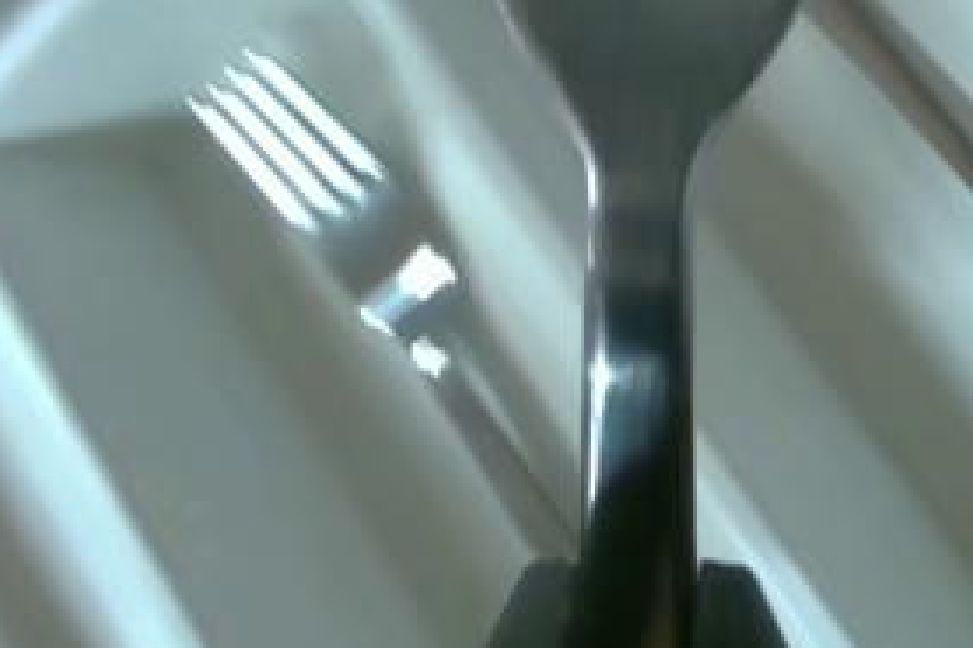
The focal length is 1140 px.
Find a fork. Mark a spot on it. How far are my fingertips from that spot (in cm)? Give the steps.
Where the fingertips would meet: pixel (627, 619), depth ≈ 9.5 cm
Fork: pixel (355, 208), depth ≈ 25.2 cm
Ahead = object depth - fingertip depth = 25.2 - 9.5 = 15.7 cm
Right of the fingertips ≈ -6.1 cm
Down from the fingertips ≈ -3.3 cm
Distance = sqrt(ahead^2 + right^2 + down^2) = sqrt(15.7^2 + (-6.1)^2 + (-3.3)^2) = 17.2 cm
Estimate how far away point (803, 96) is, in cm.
21.9
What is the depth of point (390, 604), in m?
0.241
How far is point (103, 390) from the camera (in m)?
0.232
